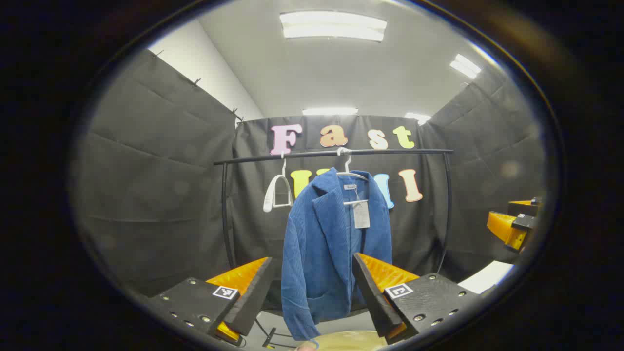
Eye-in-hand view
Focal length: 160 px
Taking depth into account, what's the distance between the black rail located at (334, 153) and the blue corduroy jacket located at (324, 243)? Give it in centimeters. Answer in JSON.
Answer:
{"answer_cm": 32}
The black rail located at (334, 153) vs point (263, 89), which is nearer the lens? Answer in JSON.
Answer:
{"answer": "black rail located at (334, 153)"}
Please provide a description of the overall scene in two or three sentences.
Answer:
A blue jacket with a pale tag hangs from a black clothes rail in a space enclosed by dark fabric panels. Large colourful letters are displayed on the backdrop behind it, and bright ceiling lights are visible above. The black and orange jaws of a gripper extend into view from below.
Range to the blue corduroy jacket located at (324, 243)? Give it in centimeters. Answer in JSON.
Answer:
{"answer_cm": 37}
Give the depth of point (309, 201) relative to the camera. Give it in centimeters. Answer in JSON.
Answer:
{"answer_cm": 38}
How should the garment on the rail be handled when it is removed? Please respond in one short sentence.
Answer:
It should be lifted gently by its hanger so that the hook clears the rail without pulling on the fabric.
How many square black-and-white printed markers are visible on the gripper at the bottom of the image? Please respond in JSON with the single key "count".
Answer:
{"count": 2}
